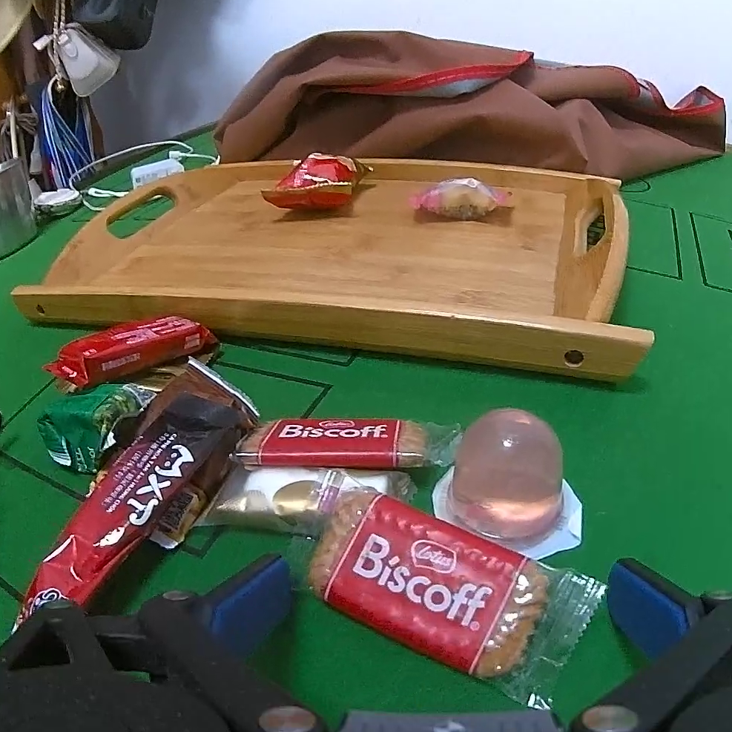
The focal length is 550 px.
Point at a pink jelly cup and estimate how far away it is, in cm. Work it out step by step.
Pixel: (509, 475)
Edge pixels: (455, 454), (563, 498)
Size in the image = √((563 − 455)² + (498 − 454)²) = 117 px
True size ≈ 3.6 cm
Depth = focal length × true size ÷ size in the image = 550 × 3.6 ÷ 117 = 16.9 cm
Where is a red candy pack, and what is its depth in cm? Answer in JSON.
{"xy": [313, 183], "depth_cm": 34.5}
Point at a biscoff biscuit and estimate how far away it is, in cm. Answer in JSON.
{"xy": [440, 583], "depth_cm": 14.1}
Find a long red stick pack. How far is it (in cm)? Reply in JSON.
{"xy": [124, 519], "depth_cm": 15.0}
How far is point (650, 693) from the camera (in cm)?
6.2
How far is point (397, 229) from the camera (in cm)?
33.9
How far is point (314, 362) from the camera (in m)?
0.25
